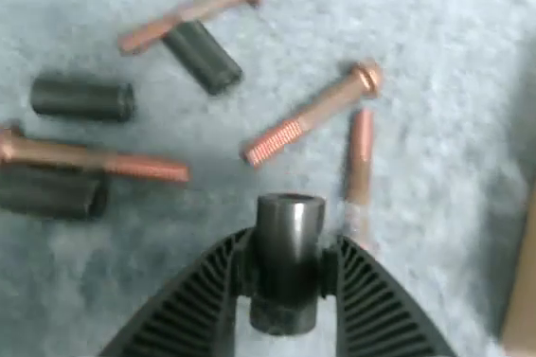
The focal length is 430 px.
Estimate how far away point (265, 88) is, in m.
0.19
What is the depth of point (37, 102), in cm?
16.0
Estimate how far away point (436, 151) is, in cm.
19.9
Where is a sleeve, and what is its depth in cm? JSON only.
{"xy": [289, 216], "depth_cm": 10.6}
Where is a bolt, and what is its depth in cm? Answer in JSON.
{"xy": [312, 113], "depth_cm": 18.4}
